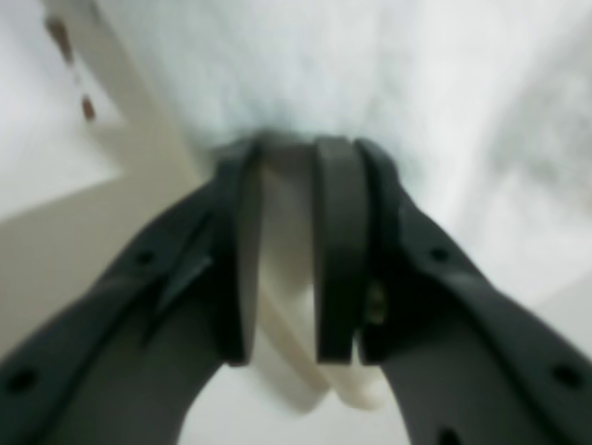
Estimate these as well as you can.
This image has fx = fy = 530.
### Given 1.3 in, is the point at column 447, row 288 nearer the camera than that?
no

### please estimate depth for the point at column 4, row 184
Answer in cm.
about 12.3 cm

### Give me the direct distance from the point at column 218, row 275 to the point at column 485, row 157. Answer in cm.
about 8.9 cm

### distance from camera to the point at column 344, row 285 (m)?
about 0.090 m

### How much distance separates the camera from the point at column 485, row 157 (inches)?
about 5.7 in

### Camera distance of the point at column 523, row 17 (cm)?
about 15.1 cm

